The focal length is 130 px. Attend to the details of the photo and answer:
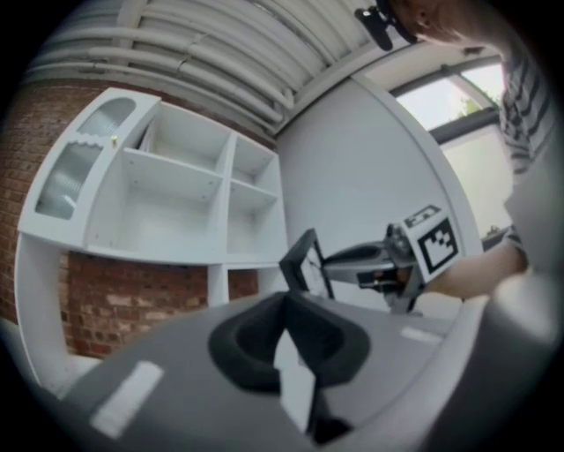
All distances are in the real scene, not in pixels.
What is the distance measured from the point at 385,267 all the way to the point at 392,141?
0.906 metres

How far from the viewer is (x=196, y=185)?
49.4 centimetres

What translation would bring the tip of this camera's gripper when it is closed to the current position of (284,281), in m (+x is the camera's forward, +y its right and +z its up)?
(0.446, -0.003, -0.188)

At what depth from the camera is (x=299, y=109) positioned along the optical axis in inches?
45.38

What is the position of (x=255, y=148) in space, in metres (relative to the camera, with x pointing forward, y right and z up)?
(0.704, -0.163, 0.451)

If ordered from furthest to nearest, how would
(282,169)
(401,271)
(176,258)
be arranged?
(282,169) → (176,258) → (401,271)

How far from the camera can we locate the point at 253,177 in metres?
0.925

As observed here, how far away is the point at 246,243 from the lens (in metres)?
0.743

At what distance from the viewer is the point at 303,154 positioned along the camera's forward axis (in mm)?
1113

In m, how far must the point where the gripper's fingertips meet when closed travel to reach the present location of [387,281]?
0.138

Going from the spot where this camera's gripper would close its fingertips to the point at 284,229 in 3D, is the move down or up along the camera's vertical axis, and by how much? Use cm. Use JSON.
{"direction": "up", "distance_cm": 3.8}

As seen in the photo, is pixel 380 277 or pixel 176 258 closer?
pixel 380 277

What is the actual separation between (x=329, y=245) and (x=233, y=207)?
0.630m

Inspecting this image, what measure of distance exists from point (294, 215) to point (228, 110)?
1237 millimetres

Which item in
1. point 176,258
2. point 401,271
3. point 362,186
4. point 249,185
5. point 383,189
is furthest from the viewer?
point 362,186

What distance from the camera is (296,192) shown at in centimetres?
109.8

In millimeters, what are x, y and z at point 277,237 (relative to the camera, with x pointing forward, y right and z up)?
(644, -29, -54)

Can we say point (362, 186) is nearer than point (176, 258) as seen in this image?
No

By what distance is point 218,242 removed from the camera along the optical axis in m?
0.406

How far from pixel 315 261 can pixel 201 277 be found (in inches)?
25.08

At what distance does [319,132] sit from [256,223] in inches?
38.51

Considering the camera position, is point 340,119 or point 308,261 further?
point 340,119

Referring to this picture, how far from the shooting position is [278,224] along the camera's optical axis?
0.648m

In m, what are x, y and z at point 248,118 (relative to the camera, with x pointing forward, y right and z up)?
(1.176, -0.375, 1.152)

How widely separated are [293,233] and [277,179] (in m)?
0.470

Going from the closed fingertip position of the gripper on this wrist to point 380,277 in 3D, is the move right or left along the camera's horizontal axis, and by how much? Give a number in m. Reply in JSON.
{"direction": "right", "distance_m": 0.122}

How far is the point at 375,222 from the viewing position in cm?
64.4
